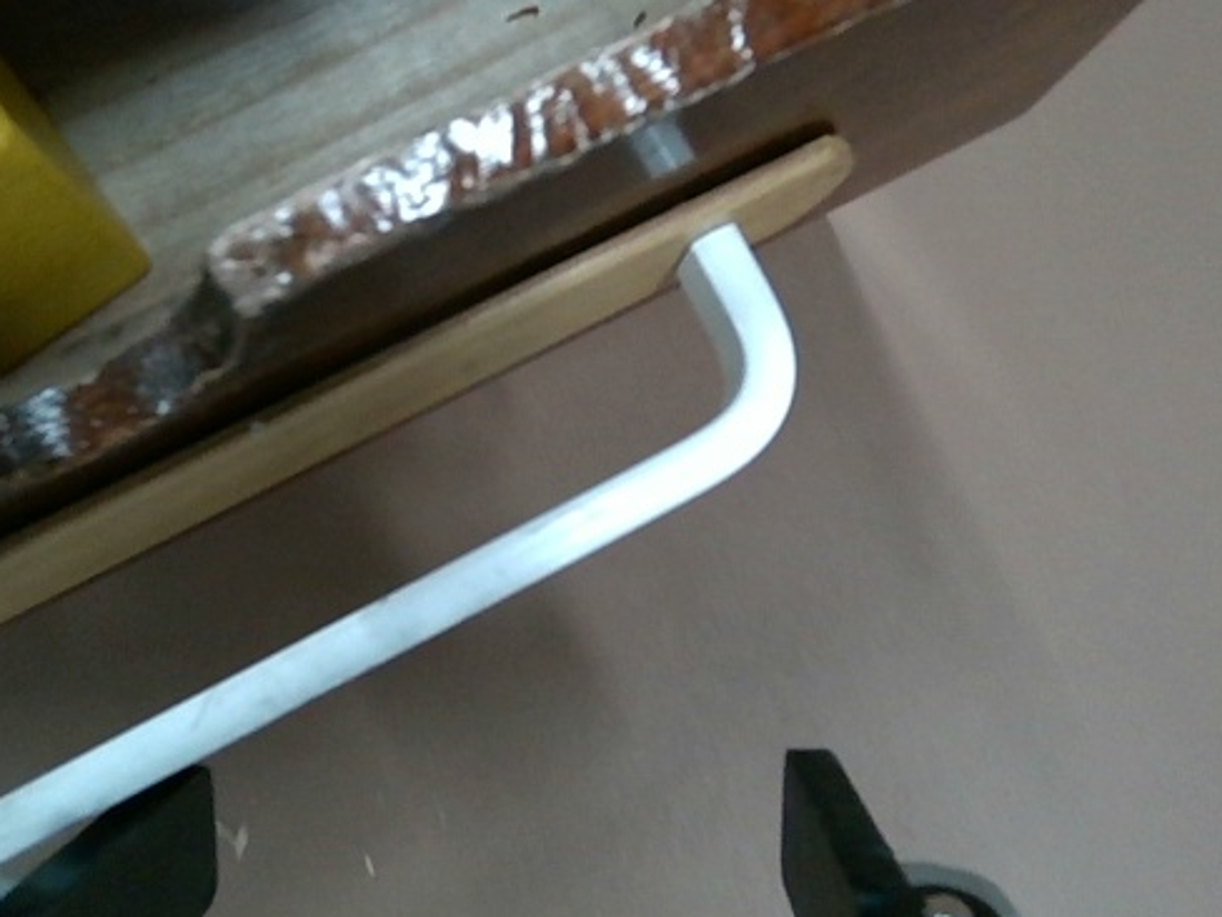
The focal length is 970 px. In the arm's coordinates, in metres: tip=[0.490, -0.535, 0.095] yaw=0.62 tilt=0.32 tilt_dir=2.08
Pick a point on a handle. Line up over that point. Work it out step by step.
Handle: pixel (732, 296)
Spot straight below the gripper: (511, 747)
Error right in the image ≈ 0.036 m
Error up in the image ≈ 0.074 m
Image right, in the arm's axes = (cos(yaw), sin(yaw)) = (cos(0.62), sin(0.62)) = (0.814, 0.581)
Image up, in the arm's axes = (-sin(yaw), cos(yaw)) = (-0.581, 0.814)
Move = error right * image right + error up * image up = 0.036 * (0.814, 0.581) + 0.074 * (-0.581, 0.814) = (-0.014, 0.081) m
Target = tip + move = (0.490, -0.535) + (-0.014, 0.081) = (0.476, -0.454) m
Distance to move = sqrt((-0.014)^2 + 0.081^2) = 0.082 m
Lined up to begin with (within 0.02 m)? 0.082 >= 0.02, so no
